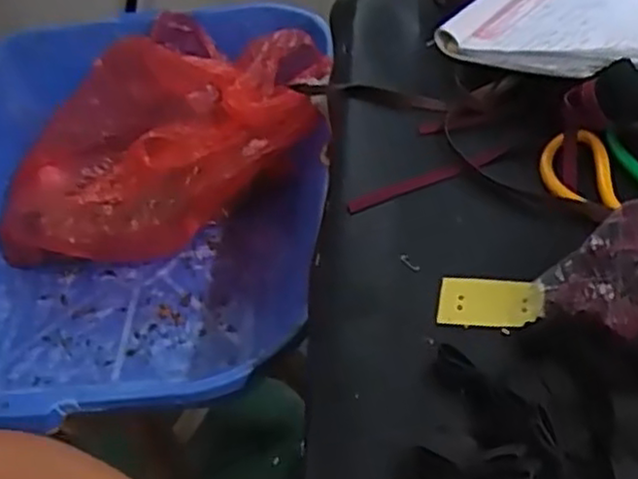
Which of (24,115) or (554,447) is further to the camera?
(24,115)

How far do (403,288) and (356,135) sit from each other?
0.550 feet

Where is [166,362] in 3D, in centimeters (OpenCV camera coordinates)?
(-16.9, 13.7, 81.8)

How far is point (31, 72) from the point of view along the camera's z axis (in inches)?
40.92

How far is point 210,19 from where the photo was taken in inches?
42.16

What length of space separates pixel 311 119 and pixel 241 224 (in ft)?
0.634

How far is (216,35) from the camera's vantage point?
109.2 centimetres

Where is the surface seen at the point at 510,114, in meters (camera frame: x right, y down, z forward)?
(0.152, -0.100, 0.572)

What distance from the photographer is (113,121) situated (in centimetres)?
99.2

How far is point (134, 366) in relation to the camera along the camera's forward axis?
0.825 m

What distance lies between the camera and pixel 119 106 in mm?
995

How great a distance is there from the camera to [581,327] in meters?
0.410

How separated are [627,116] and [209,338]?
0.511m

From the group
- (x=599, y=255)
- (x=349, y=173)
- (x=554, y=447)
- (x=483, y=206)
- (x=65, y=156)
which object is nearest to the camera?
(x=554, y=447)

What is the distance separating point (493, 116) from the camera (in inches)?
22.93

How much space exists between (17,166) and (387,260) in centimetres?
67.0

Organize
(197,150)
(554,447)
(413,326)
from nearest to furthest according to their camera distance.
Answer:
1. (554,447)
2. (413,326)
3. (197,150)

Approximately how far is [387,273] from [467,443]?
14.9 cm

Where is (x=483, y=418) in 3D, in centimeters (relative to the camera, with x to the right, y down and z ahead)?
(9.0, 9.8, 39.4)

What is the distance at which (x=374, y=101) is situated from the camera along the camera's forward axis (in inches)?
24.89

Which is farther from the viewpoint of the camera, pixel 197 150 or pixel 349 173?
pixel 197 150

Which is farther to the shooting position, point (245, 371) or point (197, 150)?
point (197, 150)

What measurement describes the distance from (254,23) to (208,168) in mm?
281
